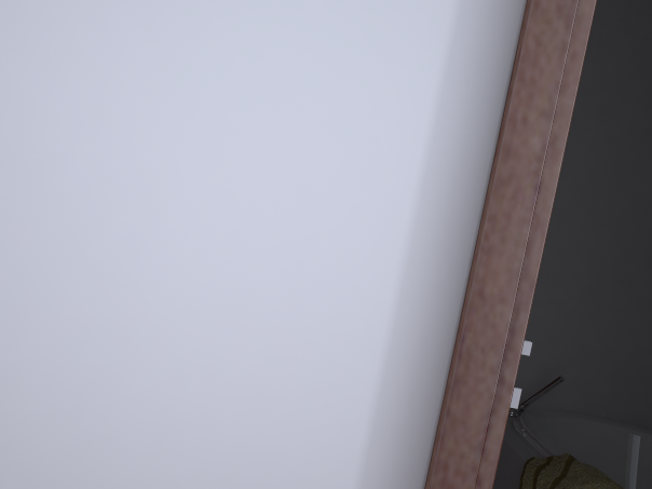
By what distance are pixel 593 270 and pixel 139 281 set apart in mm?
3132

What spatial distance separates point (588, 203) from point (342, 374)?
9.76ft

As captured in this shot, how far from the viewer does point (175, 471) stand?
122cm

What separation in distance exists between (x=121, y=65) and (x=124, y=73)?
11 millimetres

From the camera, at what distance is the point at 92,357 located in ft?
3.92

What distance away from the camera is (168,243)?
46.8 inches

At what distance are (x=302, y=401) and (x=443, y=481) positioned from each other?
7.9 inches

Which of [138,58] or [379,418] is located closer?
[138,58]

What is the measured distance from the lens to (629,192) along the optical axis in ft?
13.1

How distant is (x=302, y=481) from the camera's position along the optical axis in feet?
4.06

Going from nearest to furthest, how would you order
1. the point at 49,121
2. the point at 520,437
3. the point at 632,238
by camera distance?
the point at 49,121 < the point at 520,437 < the point at 632,238

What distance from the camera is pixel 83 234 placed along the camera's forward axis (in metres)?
1.18

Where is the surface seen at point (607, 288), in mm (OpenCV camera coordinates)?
(1169, 183, 4033)

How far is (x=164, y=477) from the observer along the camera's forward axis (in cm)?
122

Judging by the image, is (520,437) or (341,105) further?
(520,437)

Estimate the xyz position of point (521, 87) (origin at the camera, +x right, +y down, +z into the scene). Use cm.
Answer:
(24, -19, 117)

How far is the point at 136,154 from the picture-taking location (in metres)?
1.17

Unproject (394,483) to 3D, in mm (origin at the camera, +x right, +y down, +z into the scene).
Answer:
(88, 308, 1252)

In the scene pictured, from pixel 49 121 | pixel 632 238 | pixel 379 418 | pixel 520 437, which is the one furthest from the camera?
pixel 632 238

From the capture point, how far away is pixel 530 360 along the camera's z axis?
13.2ft

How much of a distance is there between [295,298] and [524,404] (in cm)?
283

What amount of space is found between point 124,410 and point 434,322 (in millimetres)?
409

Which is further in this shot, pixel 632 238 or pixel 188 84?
pixel 632 238
